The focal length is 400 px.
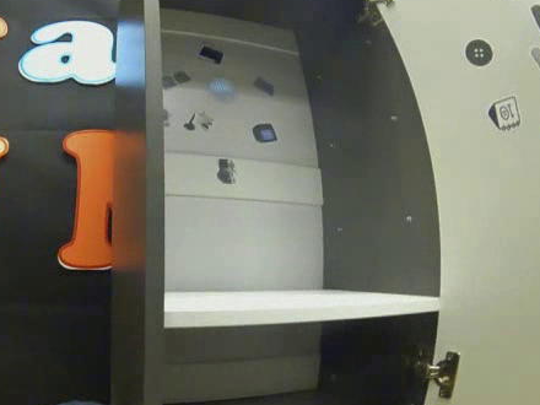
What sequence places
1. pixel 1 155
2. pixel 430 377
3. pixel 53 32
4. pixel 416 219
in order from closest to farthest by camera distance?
pixel 430 377
pixel 416 219
pixel 1 155
pixel 53 32

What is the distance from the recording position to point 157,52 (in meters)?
0.328

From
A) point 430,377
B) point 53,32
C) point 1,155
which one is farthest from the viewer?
point 53,32

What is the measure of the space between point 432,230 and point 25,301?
671 mm

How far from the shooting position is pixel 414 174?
0.511 meters

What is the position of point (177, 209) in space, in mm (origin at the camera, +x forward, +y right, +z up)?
(584, -140, -11)

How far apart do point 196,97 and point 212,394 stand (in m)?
0.565

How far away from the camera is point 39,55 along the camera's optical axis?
72.2 centimetres

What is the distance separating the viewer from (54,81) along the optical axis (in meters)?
0.716

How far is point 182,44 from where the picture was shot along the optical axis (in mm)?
695

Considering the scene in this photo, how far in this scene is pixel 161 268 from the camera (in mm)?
286

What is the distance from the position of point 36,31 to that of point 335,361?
39.53 inches

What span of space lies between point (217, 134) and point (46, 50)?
1.565 feet

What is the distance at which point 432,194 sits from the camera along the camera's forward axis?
1.566ft

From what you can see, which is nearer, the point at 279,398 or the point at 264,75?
the point at 279,398

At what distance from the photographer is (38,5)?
0.766 m

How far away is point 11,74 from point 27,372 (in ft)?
2.366

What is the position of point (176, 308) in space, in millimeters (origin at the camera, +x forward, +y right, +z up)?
(298, -74, -97)

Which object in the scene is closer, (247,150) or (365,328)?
(365,328)

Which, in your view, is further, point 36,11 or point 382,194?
point 36,11

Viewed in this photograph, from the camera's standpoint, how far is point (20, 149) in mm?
639

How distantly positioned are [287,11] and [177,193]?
0.499 m

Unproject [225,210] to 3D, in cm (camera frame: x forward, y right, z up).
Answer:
(61.9, -7.1, -1.4)
